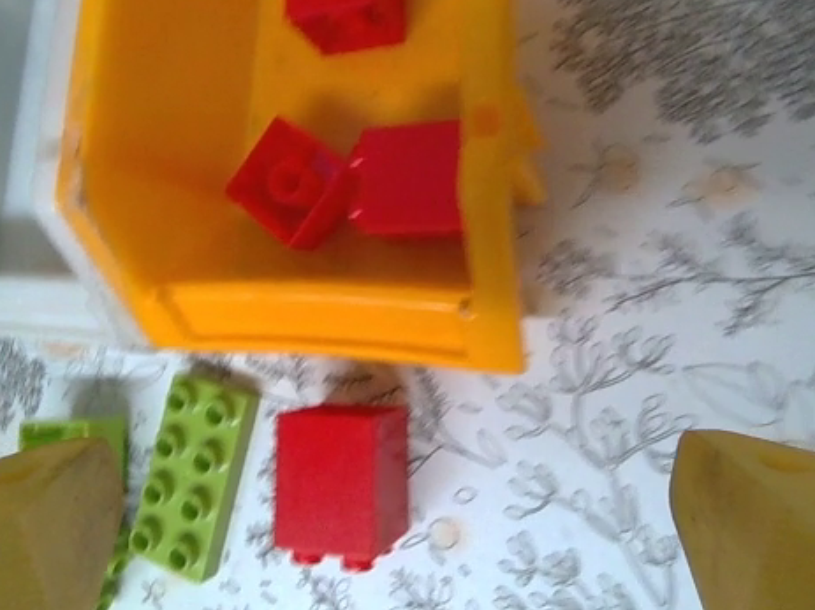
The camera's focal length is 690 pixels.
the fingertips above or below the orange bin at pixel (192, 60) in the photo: below
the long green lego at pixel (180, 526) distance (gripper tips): 0.173m
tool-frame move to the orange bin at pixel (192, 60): 0.064m left; 0.019m up; 0.156m forward
